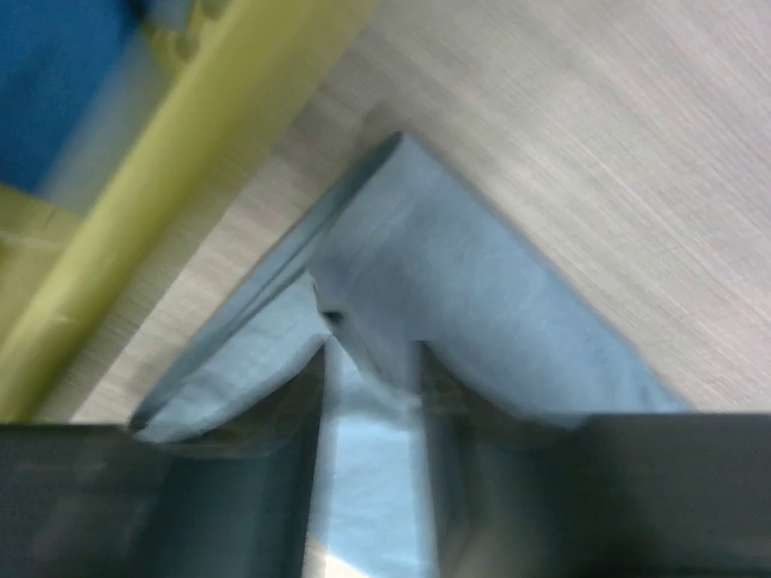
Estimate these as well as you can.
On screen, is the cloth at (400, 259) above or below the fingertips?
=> above
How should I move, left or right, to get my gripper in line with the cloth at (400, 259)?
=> right
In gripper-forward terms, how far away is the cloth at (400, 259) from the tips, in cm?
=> about 7 cm
